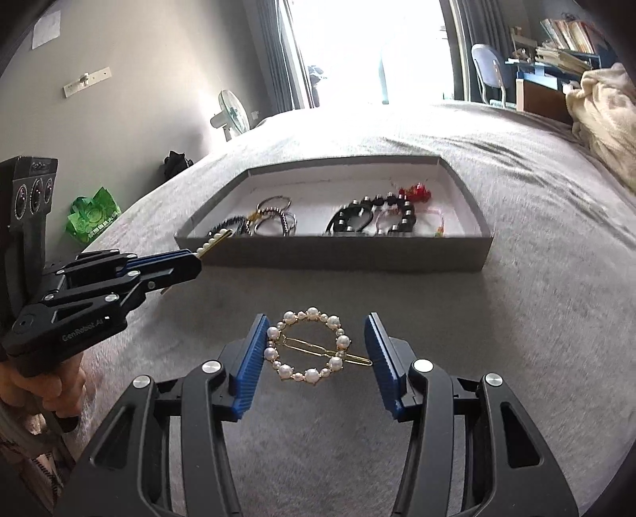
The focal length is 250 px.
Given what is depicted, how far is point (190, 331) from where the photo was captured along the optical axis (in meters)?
0.17

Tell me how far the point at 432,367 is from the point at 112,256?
8.25 inches

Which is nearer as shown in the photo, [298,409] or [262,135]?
[298,409]

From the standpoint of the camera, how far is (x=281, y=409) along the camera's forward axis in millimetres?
119

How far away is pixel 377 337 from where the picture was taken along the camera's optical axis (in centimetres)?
9.6

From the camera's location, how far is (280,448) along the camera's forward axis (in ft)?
0.33

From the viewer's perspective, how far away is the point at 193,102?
1430mm

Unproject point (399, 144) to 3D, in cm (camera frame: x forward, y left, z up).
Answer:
(44.0, -17.3, 23.7)

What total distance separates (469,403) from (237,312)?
0.549ft

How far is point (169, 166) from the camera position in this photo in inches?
50.82

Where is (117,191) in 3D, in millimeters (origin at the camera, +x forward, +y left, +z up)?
(1064, 1184, 413)

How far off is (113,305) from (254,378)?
0.08 m

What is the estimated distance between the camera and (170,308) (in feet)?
0.64

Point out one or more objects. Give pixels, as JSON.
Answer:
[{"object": "round pearl clip", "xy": [308, 346]}]

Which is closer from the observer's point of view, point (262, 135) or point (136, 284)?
point (136, 284)

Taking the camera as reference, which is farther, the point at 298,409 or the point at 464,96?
the point at 464,96

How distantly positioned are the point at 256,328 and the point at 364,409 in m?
0.07

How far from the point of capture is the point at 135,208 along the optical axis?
45.0 centimetres
